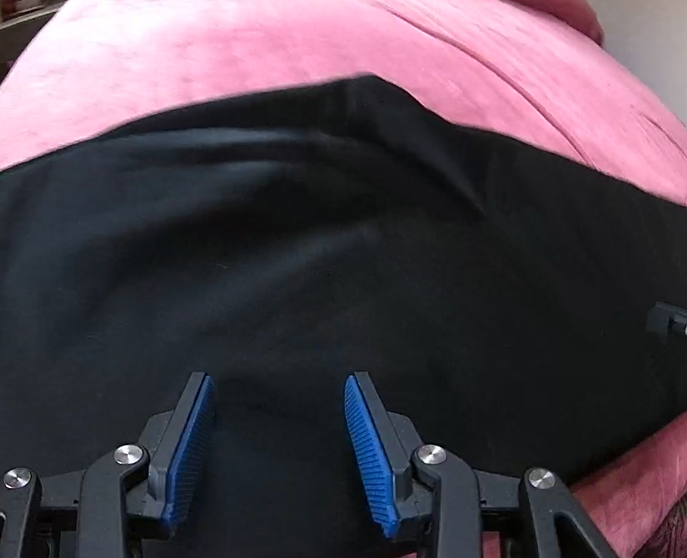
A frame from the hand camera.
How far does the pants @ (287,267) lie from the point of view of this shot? ~15.1 cm.
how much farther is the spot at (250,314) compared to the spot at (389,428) ~4.6 cm.
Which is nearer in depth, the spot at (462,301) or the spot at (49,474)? The spot at (49,474).
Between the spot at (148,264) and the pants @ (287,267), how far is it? ~5.5 cm.
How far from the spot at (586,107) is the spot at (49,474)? ~61.1 cm.
